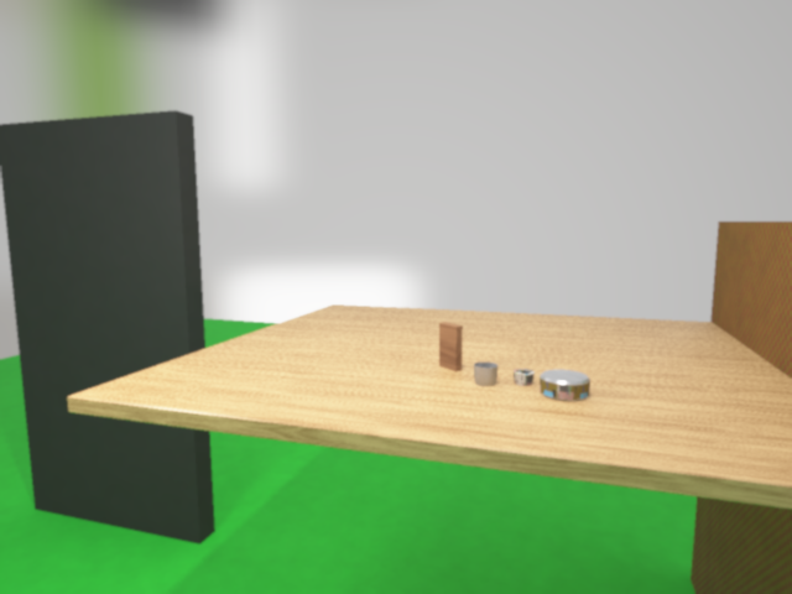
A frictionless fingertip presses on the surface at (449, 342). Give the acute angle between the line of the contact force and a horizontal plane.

0°

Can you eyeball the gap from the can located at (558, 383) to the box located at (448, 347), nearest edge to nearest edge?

18.3 cm

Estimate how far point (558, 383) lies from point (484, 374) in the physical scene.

13.8 cm

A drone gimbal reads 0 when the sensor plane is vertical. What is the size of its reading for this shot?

8°

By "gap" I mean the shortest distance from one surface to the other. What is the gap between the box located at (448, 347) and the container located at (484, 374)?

7.3 cm

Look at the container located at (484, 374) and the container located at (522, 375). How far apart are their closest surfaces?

3.2 cm

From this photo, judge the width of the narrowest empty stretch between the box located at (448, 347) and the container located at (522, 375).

12.0 cm

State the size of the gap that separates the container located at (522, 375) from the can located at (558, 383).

2.6 cm

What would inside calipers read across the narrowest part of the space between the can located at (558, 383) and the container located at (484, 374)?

7.9 cm

